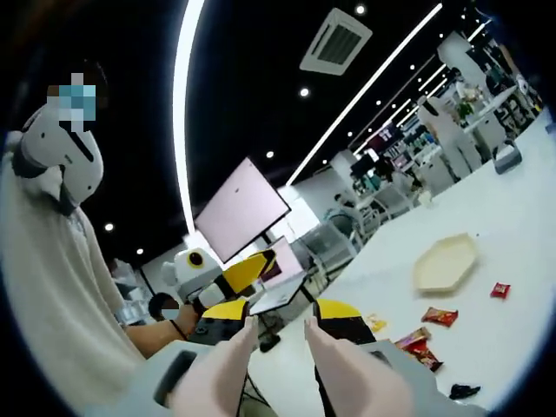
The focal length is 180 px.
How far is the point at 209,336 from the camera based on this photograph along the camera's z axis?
0.063m

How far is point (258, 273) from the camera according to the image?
0.813 ft

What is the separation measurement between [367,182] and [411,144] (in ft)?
10.579

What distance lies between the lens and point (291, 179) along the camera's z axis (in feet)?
17.629

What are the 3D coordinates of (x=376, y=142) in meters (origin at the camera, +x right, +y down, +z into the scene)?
(1.552, -1.180, 2.551)

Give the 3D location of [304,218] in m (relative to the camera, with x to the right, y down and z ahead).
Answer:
(0.687, 0.100, 5.458)

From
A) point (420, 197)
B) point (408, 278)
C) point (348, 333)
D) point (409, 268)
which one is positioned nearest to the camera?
point (348, 333)

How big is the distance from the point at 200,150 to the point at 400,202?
3.062 m

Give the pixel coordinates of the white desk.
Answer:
[522,226]

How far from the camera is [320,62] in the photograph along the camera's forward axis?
161.1cm

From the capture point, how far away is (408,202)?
5.984ft

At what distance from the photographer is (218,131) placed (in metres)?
2.597

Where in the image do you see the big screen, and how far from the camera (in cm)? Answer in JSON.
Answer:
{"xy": [242, 208], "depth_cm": 96.0}

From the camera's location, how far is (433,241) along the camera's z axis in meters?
0.472

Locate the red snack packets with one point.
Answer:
[440,316]

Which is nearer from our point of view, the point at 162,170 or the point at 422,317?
the point at 422,317

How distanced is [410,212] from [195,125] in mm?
2697

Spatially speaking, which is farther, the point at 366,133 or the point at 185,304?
the point at 366,133

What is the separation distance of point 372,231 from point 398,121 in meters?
5.057

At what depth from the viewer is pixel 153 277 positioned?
365.0 cm
